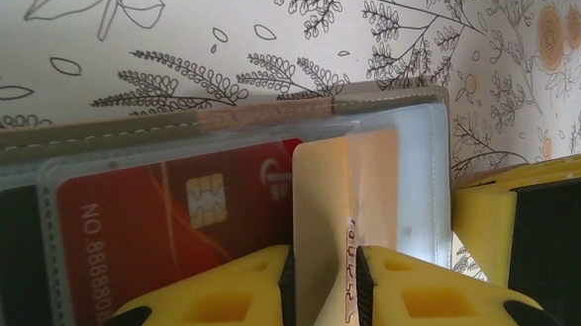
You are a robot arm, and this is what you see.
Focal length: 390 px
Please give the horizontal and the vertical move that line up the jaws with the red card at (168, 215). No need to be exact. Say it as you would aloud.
Left by thirty-three millimetres, up by twenty millimetres.
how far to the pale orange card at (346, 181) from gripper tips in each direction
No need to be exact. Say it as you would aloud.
Right by five millimetres, up by eleven millimetres, forward by eighteen millimetres.
